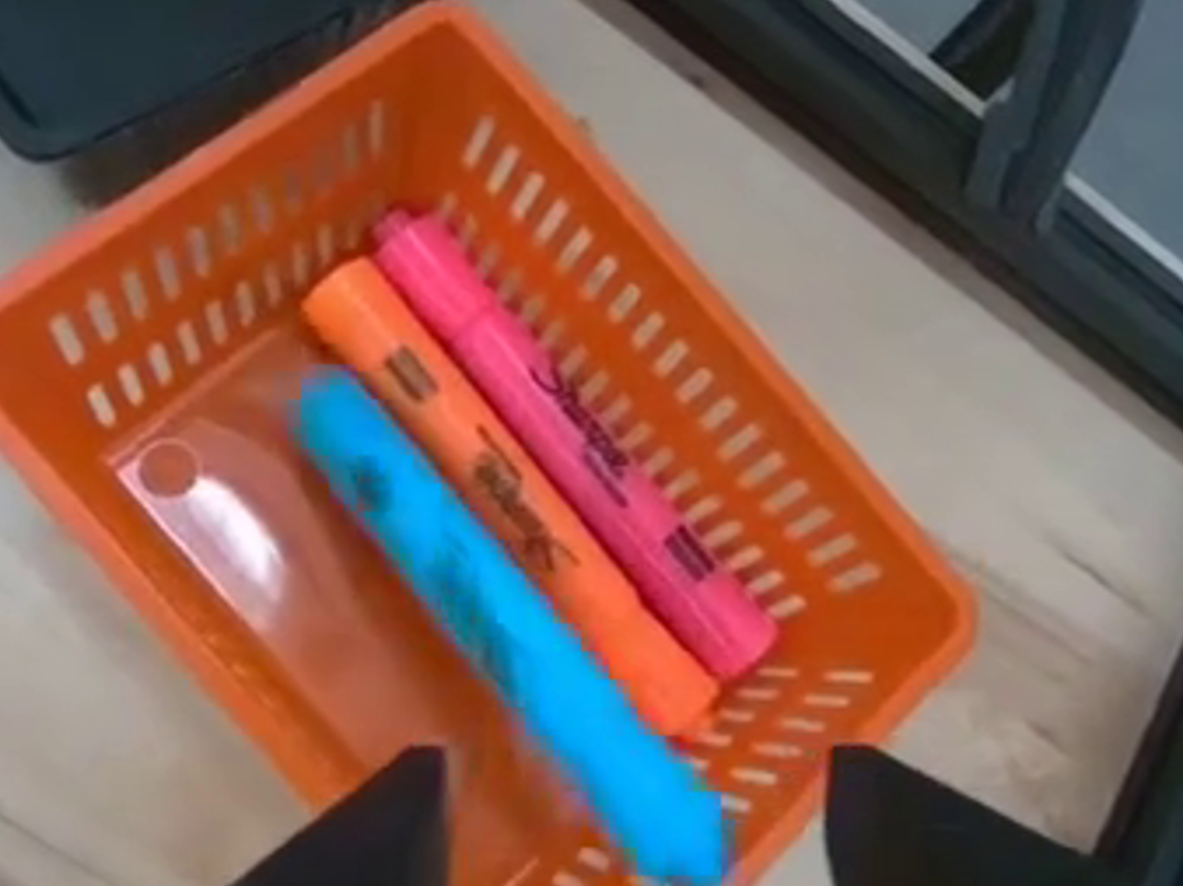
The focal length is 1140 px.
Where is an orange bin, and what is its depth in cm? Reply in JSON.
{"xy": [106, 302], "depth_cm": 19.3}
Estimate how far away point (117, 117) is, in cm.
22.1
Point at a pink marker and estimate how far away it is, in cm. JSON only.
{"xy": [579, 460], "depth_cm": 23.7}
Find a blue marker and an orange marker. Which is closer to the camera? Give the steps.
Blue marker: pixel (509, 635), depth ≈ 20.0 cm
Orange marker: pixel (470, 478), depth ≈ 23.4 cm
Compare the depths: 20.0 < 23.4
Closer to the camera: blue marker
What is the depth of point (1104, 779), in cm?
27.7
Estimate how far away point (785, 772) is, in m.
0.209
